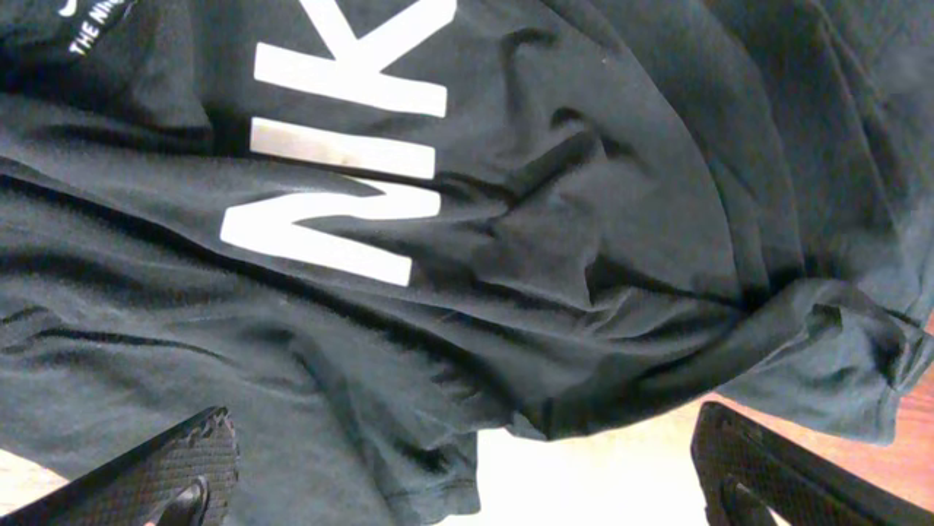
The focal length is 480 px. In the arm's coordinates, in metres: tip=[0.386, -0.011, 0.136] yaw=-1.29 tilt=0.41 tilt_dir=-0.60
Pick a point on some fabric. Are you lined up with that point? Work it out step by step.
Fabric: pixel (400, 224)
Spot straight below the gripper: (371, 275)
Error right in the picture ≈ 0.014 m
Error up in the picture ≈ 0.025 m
Picture right, in the arm's axes = (cos(yaw), sin(yaw)) = (cos(-1.29), sin(-1.29)) = (0.277, -0.961)
Picture up, in the arm's axes = (-sin(yaw), cos(yaw)) = (0.961, 0.277)
Move = error right · picture right + error up · picture up = 0.014 · (0.277, -0.961) + 0.025 · (0.961, 0.277) = (0.028, -0.007) m
Target = tip + move = (0.386, -0.011) + (0.028, -0.007) = (0.414, -0.018) m
Distance to move = √(0.028² + (-0.007)²) = 0.029 m
Lined up (within 0.02 m)? 0.029 ≥ 0.02, so no
